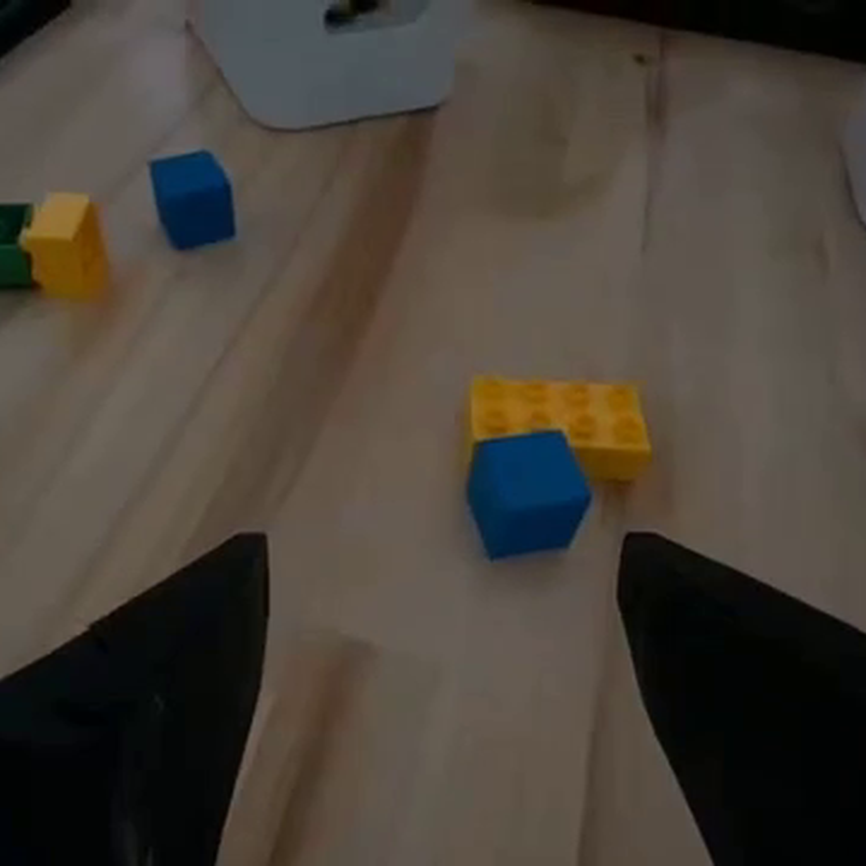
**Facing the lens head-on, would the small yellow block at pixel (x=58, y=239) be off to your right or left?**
right

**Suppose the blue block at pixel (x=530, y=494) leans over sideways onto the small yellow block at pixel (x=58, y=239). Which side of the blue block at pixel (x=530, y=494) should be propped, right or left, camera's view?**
left

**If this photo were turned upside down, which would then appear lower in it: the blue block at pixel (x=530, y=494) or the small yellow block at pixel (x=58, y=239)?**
the small yellow block

